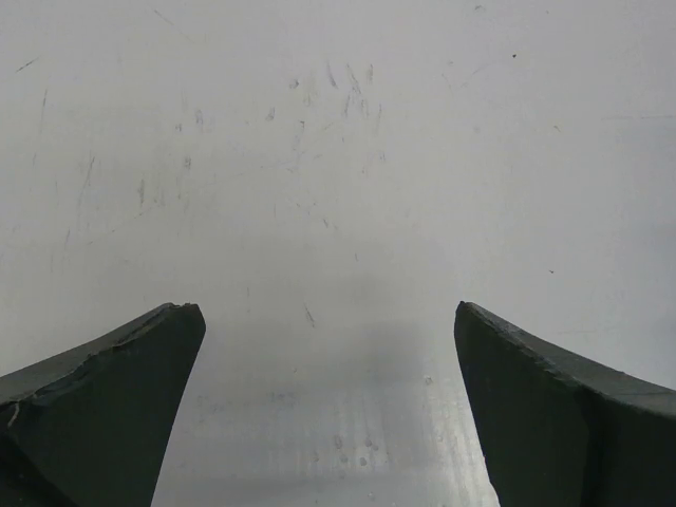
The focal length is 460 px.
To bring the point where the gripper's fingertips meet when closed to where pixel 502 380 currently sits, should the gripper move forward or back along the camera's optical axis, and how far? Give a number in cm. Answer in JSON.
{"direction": "back", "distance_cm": 3.7}

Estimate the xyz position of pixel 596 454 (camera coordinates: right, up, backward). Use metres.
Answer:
(0.041, -0.032, -0.074)

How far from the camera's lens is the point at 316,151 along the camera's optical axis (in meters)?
0.25

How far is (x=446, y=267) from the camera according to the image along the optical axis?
0.23m

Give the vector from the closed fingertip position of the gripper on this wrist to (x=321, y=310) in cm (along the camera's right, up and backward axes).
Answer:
(-0.3, -0.8, -7.5)

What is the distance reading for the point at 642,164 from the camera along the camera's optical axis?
25.7 centimetres

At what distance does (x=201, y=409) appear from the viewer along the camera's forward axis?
0.679 ft

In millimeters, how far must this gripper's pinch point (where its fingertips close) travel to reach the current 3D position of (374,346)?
77

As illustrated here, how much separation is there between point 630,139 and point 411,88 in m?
0.13

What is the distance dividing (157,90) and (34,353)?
157mm

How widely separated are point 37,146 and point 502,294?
0.861 feet

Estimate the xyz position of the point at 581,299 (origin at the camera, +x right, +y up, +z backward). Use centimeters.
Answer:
(12.0, -2.3, -22.9)

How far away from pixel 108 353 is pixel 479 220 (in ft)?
0.64

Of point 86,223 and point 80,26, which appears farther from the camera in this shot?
point 80,26

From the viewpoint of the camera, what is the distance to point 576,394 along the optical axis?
8.0 cm

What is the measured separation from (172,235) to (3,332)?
0.09 m

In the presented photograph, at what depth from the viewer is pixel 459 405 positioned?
21.4 cm

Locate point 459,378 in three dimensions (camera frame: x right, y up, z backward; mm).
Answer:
(57, -58, -215)

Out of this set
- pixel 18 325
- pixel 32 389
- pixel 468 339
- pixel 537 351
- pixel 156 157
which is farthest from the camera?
pixel 156 157

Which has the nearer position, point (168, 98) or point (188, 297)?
point (188, 297)

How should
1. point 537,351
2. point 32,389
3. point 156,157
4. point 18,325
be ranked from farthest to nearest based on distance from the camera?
point 156,157 → point 18,325 → point 537,351 → point 32,389

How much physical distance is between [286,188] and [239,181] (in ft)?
0.09

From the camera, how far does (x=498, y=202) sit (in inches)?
9.69

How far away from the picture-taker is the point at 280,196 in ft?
0.80

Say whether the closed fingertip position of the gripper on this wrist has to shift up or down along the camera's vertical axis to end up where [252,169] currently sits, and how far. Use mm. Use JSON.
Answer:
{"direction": "up", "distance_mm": 65}

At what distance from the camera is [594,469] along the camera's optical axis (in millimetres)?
74
